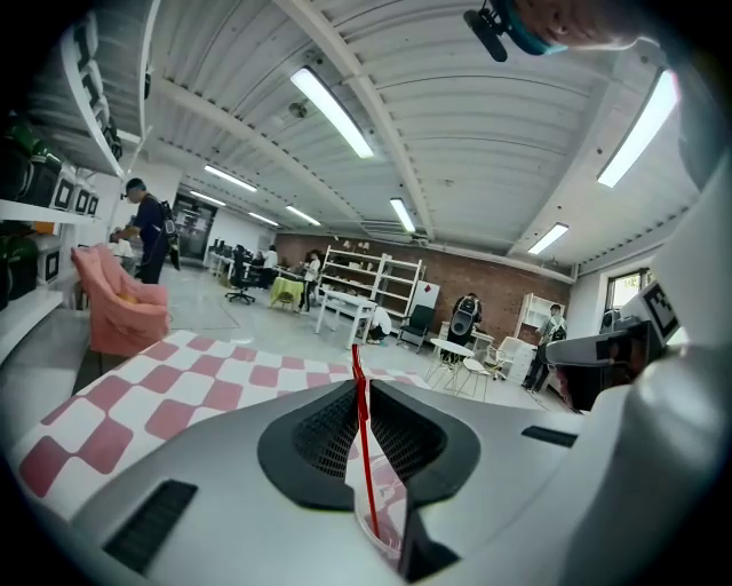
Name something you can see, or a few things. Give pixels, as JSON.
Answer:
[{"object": "cup", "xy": [387, 521]}, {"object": "thin red star stick", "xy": [363, 403]}]

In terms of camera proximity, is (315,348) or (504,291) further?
(504,291)

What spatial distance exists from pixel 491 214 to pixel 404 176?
1.717 metres

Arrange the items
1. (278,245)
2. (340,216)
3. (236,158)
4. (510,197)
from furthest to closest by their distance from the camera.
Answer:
(278,245) → (340,216) → (236,158) → (510,197)

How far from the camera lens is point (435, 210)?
3.129 m

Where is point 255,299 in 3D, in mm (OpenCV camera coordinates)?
(-2607, 109, 3761)

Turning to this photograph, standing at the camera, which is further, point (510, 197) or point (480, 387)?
point (480, 387)

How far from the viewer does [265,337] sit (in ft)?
7.088

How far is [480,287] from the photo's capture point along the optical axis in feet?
12.120

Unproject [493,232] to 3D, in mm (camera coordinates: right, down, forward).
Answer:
(2733, -1313, 3066)

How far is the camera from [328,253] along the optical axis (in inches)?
209.64

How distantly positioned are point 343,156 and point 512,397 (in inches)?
183.99

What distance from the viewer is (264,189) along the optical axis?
12.900 ft

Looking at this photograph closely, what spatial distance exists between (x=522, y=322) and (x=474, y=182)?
124.54 inches

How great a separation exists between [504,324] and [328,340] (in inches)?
153.11

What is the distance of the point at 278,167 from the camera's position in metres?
2.844

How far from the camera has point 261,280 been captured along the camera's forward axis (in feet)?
15.401

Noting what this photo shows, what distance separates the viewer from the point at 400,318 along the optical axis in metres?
4.405
